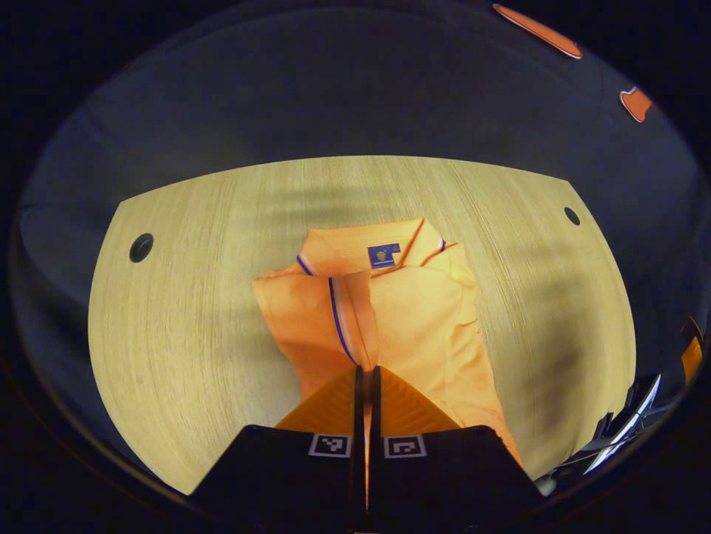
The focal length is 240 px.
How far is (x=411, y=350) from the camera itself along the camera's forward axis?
0.754 ft

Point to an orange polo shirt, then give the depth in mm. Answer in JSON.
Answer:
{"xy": [433, 319], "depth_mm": 245}

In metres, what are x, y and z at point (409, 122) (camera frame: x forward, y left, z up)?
(0.305, -0.081, 0.263)

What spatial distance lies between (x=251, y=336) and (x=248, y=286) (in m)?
0.069

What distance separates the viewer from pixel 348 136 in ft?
1.069

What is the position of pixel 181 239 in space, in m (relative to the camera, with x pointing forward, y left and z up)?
(0.292, 0.268, 0.049)

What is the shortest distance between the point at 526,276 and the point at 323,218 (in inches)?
12.50

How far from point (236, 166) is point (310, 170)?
132 mm

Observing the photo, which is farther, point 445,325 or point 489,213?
point 489,213

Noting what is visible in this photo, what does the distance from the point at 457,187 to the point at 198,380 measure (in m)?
0.512

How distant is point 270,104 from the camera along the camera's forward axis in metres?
0.235

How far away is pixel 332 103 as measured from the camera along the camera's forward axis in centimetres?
25.4

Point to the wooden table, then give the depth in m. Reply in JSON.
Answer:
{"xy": [189, 311], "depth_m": 0.246}

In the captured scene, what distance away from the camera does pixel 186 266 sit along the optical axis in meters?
0.273

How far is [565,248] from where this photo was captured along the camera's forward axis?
315 mm

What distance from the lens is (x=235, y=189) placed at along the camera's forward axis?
0.340 meters

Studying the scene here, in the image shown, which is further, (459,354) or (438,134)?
(438,134)

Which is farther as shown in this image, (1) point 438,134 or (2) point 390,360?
(1) point 438,134

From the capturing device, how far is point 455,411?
0.654ft
